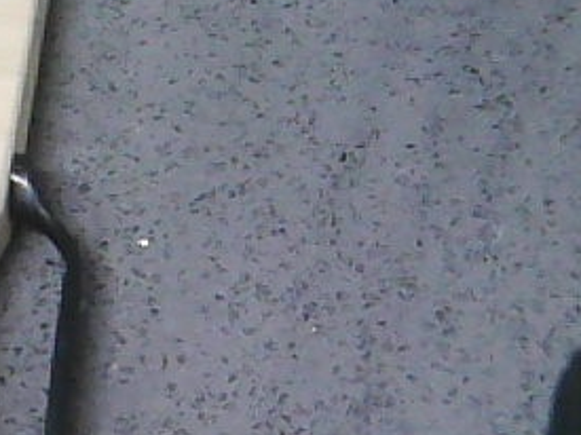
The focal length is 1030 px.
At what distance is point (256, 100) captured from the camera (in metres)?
0.299

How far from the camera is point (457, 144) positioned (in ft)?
0.967

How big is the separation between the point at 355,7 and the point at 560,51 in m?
0.063

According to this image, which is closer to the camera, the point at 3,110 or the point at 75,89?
the point at 3,110

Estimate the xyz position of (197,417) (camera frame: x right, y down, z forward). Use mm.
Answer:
(-22, 47, 245)

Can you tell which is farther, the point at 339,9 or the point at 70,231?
the point at 339,9

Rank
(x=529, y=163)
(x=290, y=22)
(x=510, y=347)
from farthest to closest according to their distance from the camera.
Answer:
(x=290, y=22) → (x=529, y=163) → (x=510, y=347)

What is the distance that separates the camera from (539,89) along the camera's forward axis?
308 millimetres

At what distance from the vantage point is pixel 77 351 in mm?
251

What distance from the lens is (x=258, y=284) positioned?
0.871 feet

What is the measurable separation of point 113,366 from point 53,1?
0.413ft

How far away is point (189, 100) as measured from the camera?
0.974 feet

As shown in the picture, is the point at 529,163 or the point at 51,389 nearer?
the point at 51,389

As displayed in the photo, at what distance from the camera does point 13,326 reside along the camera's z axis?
9.98 inches

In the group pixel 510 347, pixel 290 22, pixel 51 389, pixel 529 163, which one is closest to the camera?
pixel 51 389

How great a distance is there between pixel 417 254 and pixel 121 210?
0.259 feet

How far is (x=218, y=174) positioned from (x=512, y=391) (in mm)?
94

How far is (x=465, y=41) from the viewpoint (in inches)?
12.48

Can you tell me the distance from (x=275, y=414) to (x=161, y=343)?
1.29 inches

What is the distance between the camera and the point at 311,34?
0.314 meters

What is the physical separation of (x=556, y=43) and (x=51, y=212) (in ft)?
0.530

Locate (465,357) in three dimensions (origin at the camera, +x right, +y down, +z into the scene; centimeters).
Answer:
(4.2, 3.4, 25.9)

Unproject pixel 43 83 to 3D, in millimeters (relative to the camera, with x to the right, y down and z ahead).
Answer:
(-72, -39, 297)
